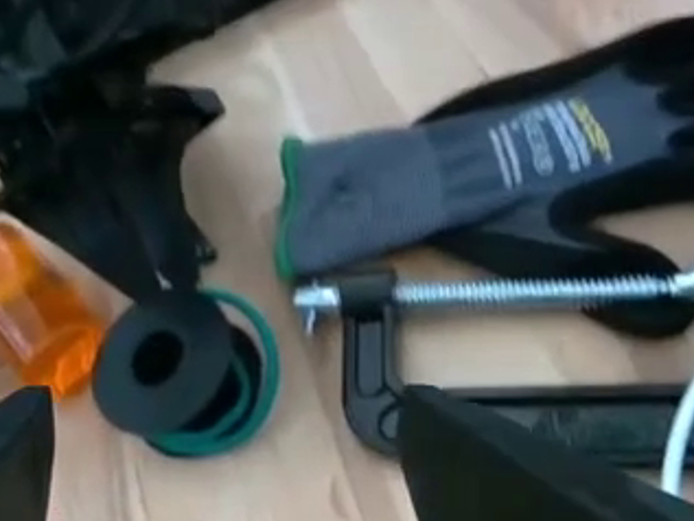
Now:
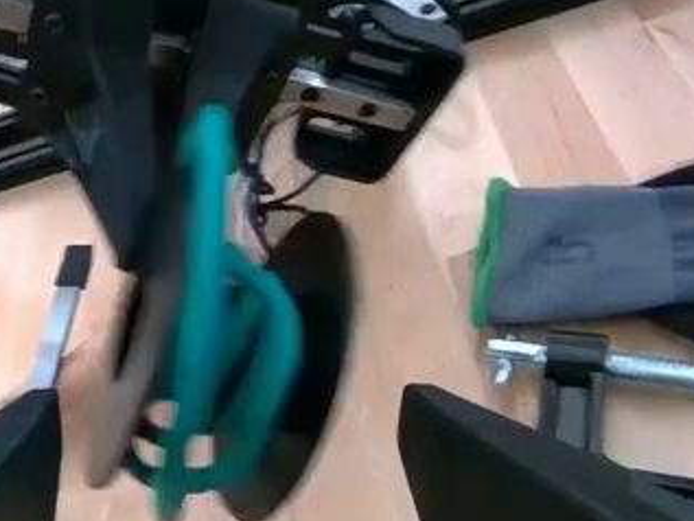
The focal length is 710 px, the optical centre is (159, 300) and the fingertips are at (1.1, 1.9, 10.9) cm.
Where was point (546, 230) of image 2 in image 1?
[334, 179]
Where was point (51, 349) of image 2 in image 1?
out of view
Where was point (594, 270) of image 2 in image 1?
[376, 210]
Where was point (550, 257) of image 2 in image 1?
[338, 204]
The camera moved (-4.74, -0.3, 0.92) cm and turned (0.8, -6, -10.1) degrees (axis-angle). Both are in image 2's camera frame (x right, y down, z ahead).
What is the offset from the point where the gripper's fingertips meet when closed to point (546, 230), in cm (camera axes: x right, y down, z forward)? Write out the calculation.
Match in image 1: (334, 179)
Lens distortion: small
Corrected for the turn = (334, 179) rotated by (-0.8, 6, 10.1) degrees = (433, 225)
Shift in x = 433 − 546 = -113 px
Pixels from centre = 433 − 159 = 274 px
Depth = (focal length × move right − pixels from centre × move ahead) ÷ shift = (710 × (-4.74) − 274 × 0.92) ÷ (-113) = (-3365.4 − 252.08) ÷ (-113) = -3617.48 ÷ (-113) = 32.0 cm
Right of the camera ≈ 17.6 cm
Down from the camera ≈ -3.2 cm
Offset = (right, down, depth) − fingertips = (17.6, -3.2, 32.0) − (1.1, 1.9, 10.9) = (16.5, -5.1, 21.1) cm
Between the fingers? no
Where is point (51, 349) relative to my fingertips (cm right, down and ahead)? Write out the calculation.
Match in image 1: out of view, so can't triangulate
Depth by eye ≈ 36.5 cm
Right of the camera = (x − centre x) × depth ÷ focal length = (51 − 159) × 36.5 ÷ 710 = -5.6 cm
Down from the camera = (y − centre y) × depth ÷ focal length = (349 − 300) × 36.5 ÷ 710 = 2.5 cm
Offset = (right, down, depth) − fingertips = (-5.6, 2.5, 36.5) − (1.1, 1.9, 10.9) = (-6.7, 0.6, 25.6) cm
Between the fingers? no
